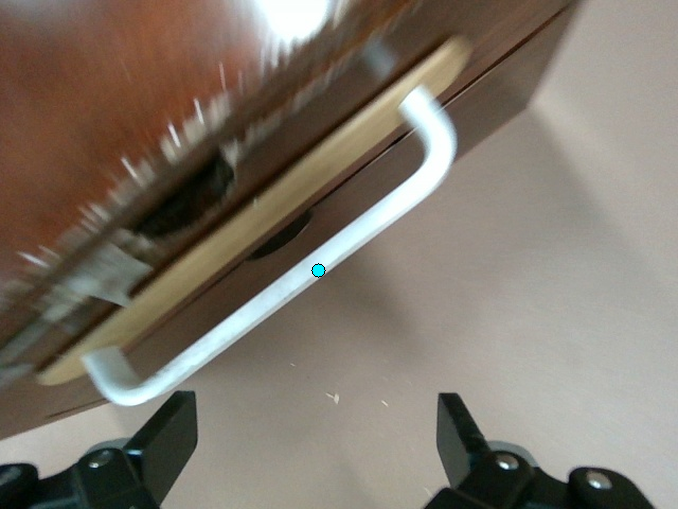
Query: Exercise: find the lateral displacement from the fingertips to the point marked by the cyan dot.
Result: Right: 0.2 centimeters.
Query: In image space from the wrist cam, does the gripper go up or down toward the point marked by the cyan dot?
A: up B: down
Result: A
